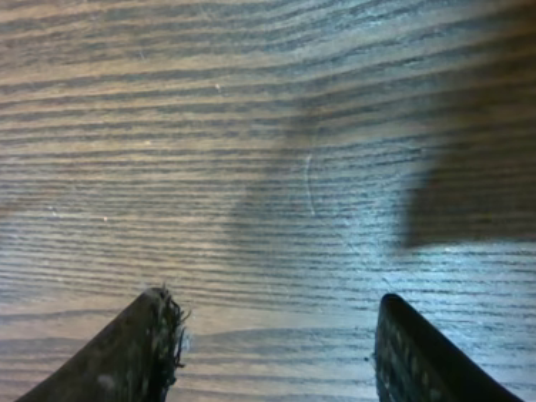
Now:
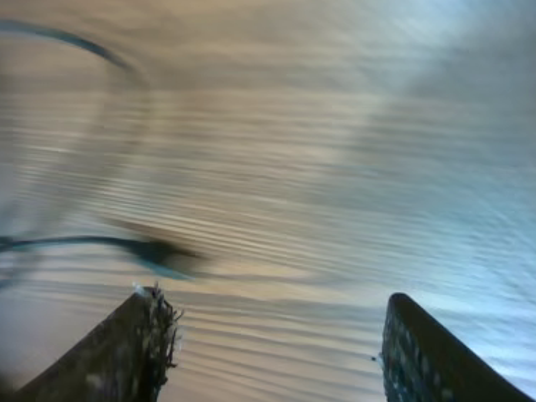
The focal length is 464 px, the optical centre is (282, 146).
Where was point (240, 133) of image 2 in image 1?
[7, 131]
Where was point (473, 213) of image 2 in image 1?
[293, 201]
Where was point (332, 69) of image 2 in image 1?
[88, 29]
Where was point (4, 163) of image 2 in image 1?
out of view
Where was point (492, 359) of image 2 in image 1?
[352, 381]
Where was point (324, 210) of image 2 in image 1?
[125, 219]
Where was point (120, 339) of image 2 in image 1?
on the gripper
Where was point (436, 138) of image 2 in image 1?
[229, 108]
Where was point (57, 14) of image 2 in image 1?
out of view
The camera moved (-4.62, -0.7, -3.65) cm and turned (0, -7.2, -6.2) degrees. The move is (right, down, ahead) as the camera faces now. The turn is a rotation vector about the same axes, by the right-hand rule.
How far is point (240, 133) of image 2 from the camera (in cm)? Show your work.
Same point in image 1: (7, 131)
Lens distortion: small
With the camera's turn undone = (7, 131) rotated by (0, 7.2, 6.2) degrees = (84, 107)
Shift in x = 84 - 240 = -156 px
Pixels from centre = 84 - 282 = -198 px
Depth = (focal length * move right - pixels from centre * move ahead) / shift = (464 * (-4.62) - (-198) * (-3.65)) / (-156) = (-2143.68 - 722.7) / (-156) = -2866.38 / (-156) = 18.4 cm
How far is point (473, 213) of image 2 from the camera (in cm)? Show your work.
Same point in image 1: (293, 201)
Lens distortion: small
With the camera's turn undone = (293, 201) rotated by (0, 7.2, 6.2) degrees = (346, 206)
Shift in x = 346 - 473 = -127 px
Pixels from centre = 346 - 282 = 64 px
Depth = (focal length * move right - pixels from centre * move ahead) / shift = (464 * (-4.62) - 64 * (-3.65)) / (-127) = (-2143.68 - (-233.6)) / (-127) = -1910.08 / (-127) = 15.0 cm
